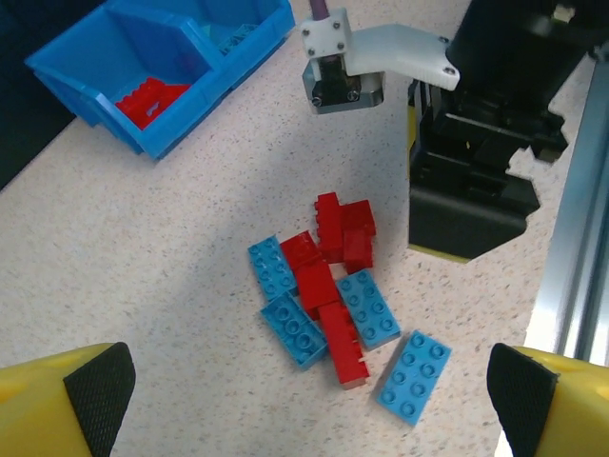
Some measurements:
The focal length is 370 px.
Forward distance along the approach axis, fingertips to the red lego at x=337, y=324? -> 167 mm ahead.
How far would the fingers have to move in a straight line to touch the light blue brick at x=301, y=337? -> Estimated at 228 mm.
For the next grasp on the red lego at x=337, y=324, shift left or shift right? -> Right, judging by the image.
